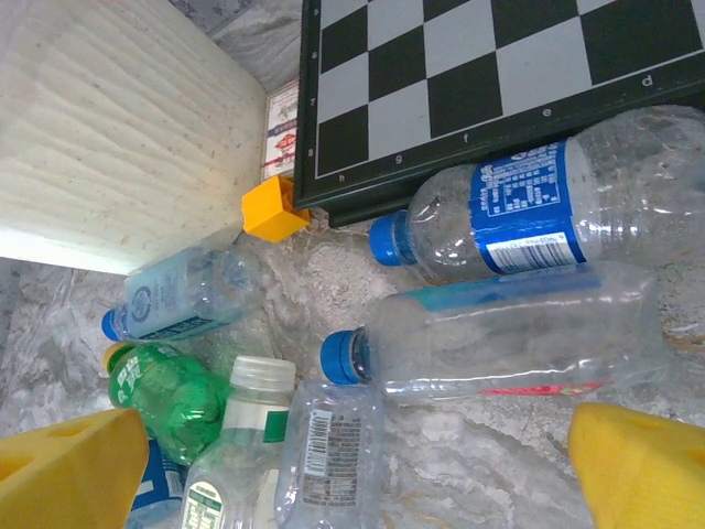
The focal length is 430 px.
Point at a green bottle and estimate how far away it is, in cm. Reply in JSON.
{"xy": [180, 399], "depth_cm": 28.6}
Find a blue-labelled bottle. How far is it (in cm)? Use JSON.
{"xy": [202, 289], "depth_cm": 30.0}
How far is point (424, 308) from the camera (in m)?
0.200
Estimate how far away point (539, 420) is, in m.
0.209
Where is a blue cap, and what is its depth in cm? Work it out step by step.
Position in the image: (336, 364)
Edges: (335, 333), (343, 384)
Size in pixels = √((343 − 335)² + (384 − 333)²) = 52 px
Actual size ≈ 2.8 cm
Distance from the camera = focal length × actual size ÷ size in pixels = 430 × 2.8 ÷ 52 = 23.2 cm
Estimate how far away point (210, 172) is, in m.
0.320
